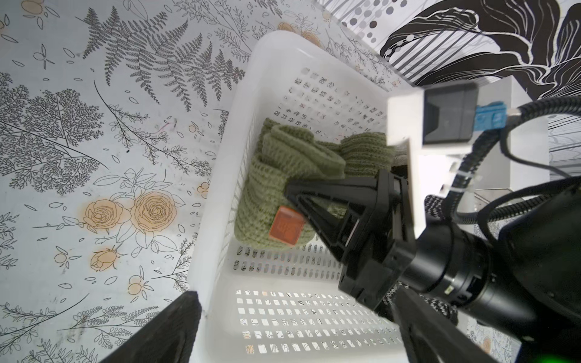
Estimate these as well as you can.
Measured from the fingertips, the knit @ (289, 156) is 4.8 inches away.
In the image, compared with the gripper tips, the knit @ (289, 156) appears higher.
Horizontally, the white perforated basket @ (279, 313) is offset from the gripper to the left.
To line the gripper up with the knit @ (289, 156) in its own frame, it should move 0.2 inches left and 0.8 inches up.
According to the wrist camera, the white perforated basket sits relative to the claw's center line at 5.2 inches down.
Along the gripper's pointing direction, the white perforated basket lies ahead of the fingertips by 3.1 inches.
